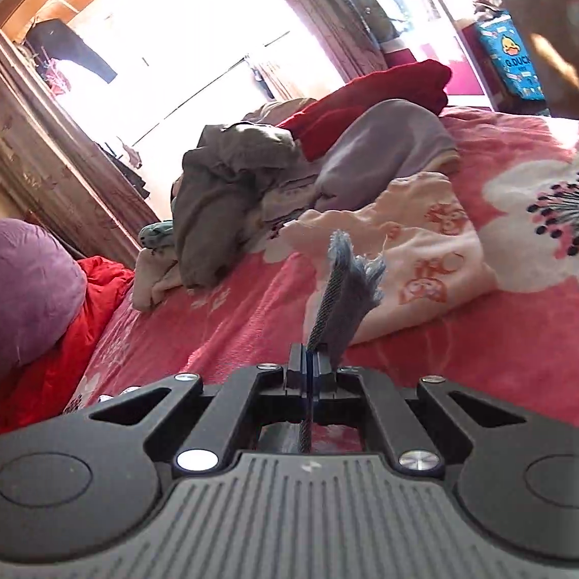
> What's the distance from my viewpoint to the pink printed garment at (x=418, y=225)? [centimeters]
31.8 centimeters.
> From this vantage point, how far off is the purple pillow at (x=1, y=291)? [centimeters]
58.3 centimeters.
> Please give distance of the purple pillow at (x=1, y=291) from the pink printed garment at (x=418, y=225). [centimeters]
77.5 centimeters.
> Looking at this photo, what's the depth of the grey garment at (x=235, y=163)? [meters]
0.616 meters.
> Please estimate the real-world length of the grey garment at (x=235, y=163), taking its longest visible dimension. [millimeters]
273 millimeters.
